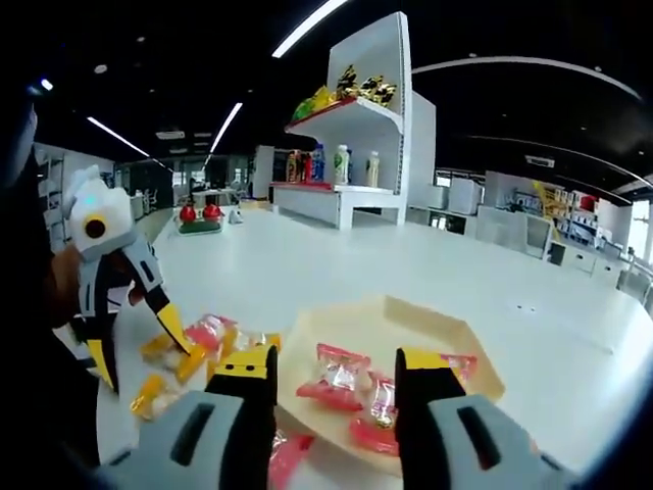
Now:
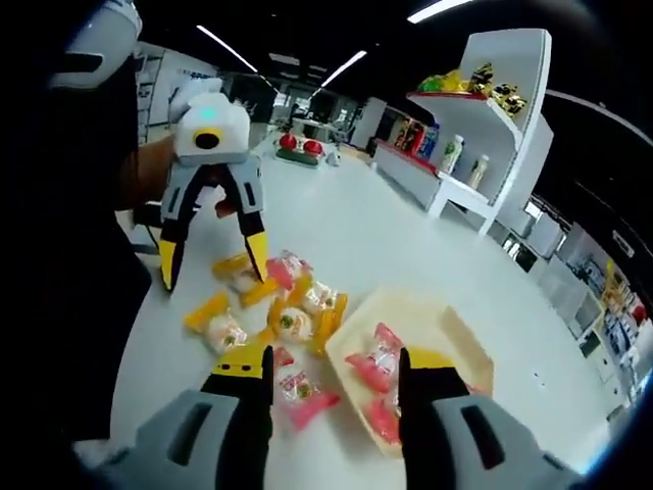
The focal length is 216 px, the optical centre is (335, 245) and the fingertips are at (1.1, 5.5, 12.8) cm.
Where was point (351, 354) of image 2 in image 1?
[300, 387]
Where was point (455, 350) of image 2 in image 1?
[415, 332]
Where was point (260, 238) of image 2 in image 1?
[169, 310]
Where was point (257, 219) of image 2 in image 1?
[160, 293]
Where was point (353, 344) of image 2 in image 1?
[298, 376]
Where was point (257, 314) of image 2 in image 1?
[197, 385]
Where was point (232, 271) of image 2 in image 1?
[159, 350]
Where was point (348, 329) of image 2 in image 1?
[286, 363]
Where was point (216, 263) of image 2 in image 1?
[143, 348]
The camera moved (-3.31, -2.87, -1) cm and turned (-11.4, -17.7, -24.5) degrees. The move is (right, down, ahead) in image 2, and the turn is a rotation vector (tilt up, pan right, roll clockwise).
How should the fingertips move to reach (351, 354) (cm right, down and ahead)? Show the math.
Same point in image 1: (300, 387)
Lens distortion: too large to triangulate
Depth ≈ 18.7 cm
Right of the camera ≈ 1.5 cm
Down from the camera ≈ 10.4 cm
From the fingertips = (right, down, depth) - fingertips = (1.5, 10.4, 18.7) - (1.1, 5.5, 12.8) = (0.4, 4.9, 5.9) cm
Between the fingers? no
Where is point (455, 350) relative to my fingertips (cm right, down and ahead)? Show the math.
Same point in image 1: (415, 332)
Lens distortion: too large to triangulate
Depth ≈ 22.9 cm
Right of the camera ≈ 15.8 cm
Down from the camera ≈ 13.9 cm
From the fingertips = (right, down, depth) - fingertips = (15.8, 13.9, 22.9) - (1.1, 5.5, 12.8) = (14.7, 8.4, 10.1) cm
Between the fingers? no
